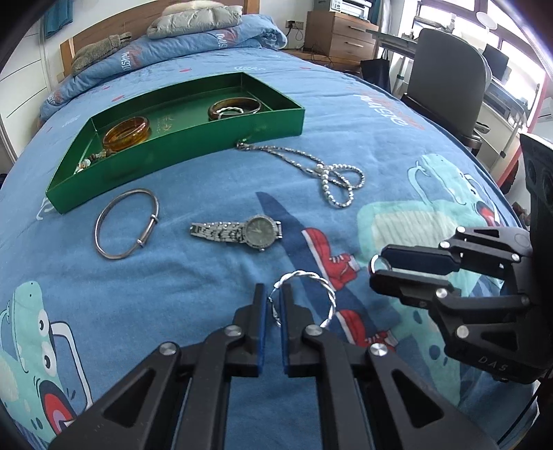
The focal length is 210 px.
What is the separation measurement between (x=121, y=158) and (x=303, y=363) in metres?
0.209

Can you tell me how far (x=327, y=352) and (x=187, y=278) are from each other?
9.9 centimetres

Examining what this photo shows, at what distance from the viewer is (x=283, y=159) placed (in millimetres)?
196

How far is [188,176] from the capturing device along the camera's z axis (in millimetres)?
177

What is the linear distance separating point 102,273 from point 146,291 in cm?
4.7

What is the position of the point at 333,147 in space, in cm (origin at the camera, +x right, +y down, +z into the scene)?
(6.7, -9.7, 21.8)

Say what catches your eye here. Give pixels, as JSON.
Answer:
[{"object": "twisted silver bangle", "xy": [304, 298]}]

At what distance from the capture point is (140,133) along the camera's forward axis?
8.28 inches

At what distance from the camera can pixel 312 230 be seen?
0.502ft

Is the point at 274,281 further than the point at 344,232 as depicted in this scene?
No

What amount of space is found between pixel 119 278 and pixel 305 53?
1.717 meters

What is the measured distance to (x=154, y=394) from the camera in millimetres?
41

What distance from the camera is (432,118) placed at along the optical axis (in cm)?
67.1

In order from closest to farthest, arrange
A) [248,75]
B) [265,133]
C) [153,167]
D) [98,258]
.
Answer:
1. [98,258]
2. [153,167]
3. [265,133]
4. [248,75]

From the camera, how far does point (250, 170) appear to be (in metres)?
0.184

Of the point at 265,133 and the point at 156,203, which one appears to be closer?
the point at 156,203

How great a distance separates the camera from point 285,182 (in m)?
0.178

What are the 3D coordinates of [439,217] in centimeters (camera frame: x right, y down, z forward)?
(17.8, -1.7, 17.6)
